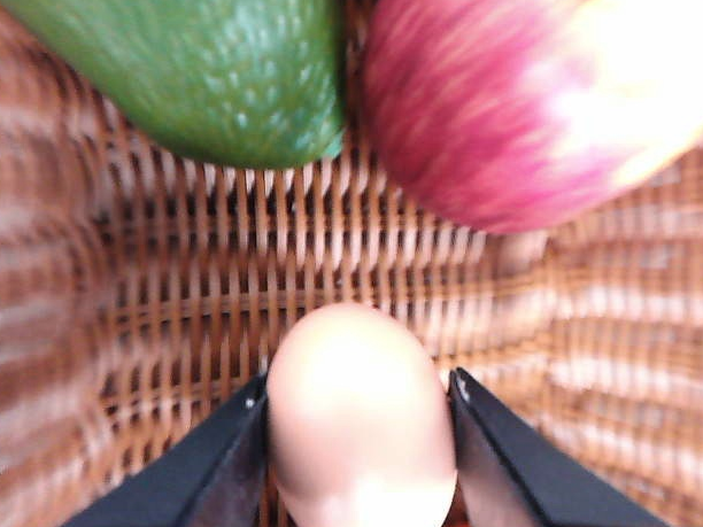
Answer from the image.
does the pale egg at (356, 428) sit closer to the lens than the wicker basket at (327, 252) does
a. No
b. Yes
b
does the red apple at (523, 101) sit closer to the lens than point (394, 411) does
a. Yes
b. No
a
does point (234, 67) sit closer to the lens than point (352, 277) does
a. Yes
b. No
a
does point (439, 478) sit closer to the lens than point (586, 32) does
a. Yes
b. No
b
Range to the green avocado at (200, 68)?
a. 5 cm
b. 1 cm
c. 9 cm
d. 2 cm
c
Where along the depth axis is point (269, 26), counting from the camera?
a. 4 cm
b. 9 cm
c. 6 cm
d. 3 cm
b
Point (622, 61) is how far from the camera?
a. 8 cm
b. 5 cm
a
